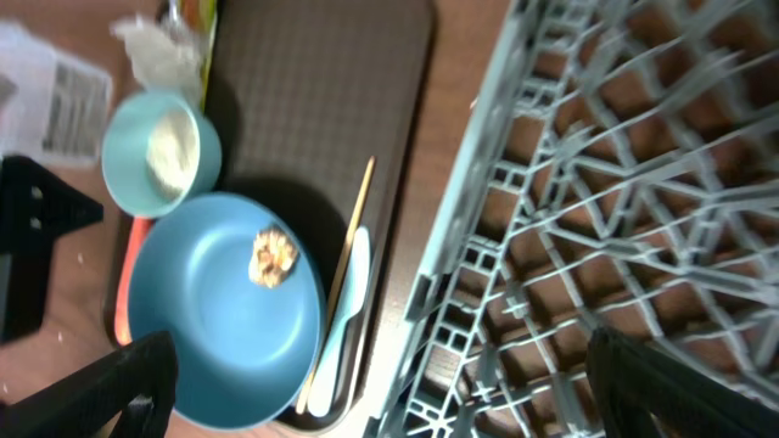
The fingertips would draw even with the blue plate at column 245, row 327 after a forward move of 230 millimeters.
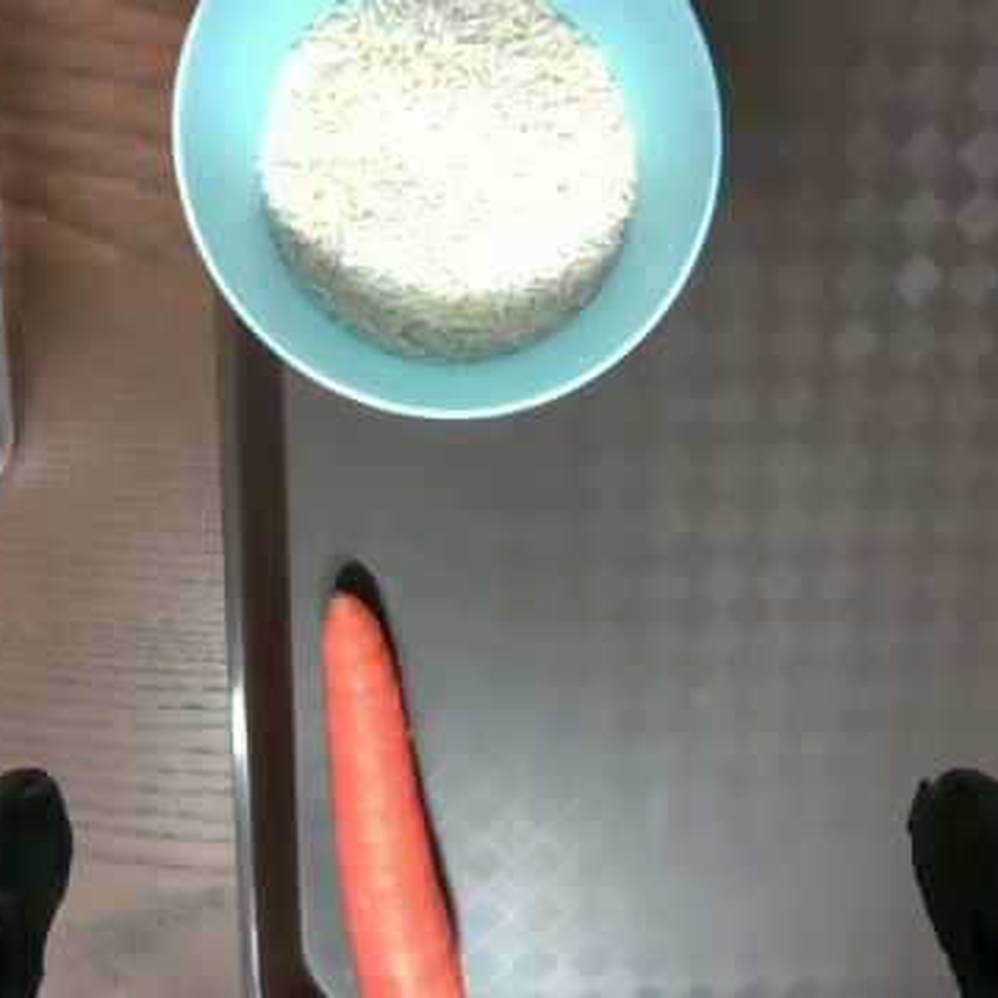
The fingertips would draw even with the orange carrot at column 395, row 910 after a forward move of 103 millimeters.
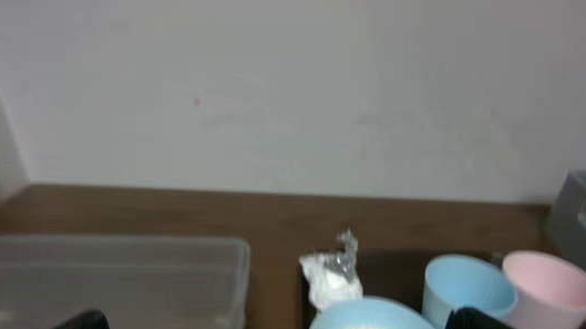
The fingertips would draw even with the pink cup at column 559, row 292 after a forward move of 200 millimeters.
